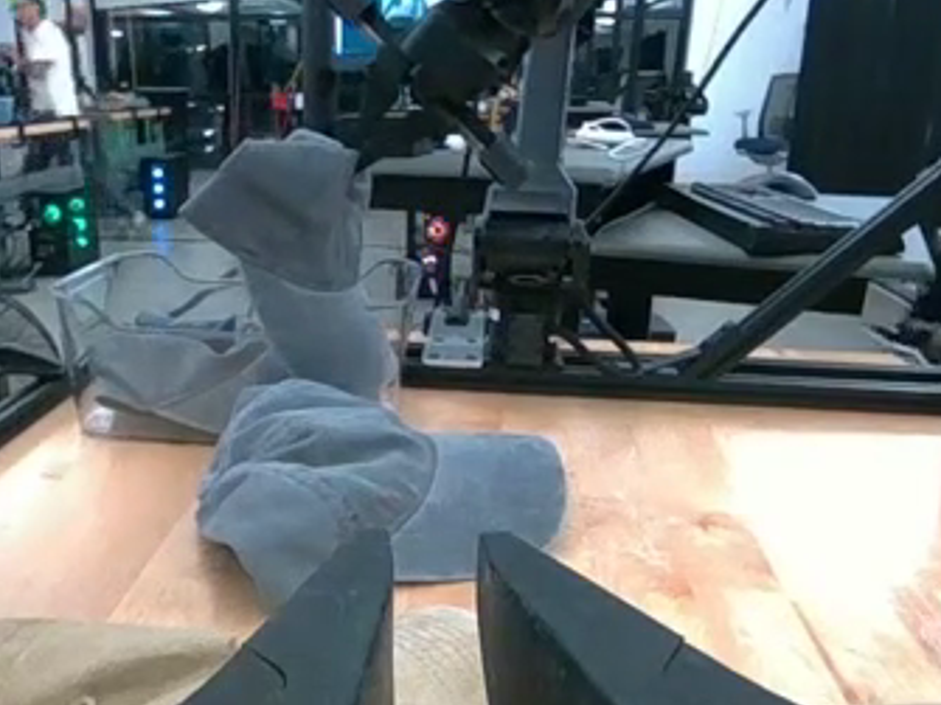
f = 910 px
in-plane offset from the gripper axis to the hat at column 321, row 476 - 20 mm left, 139 mm down
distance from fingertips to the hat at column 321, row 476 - 355 mm
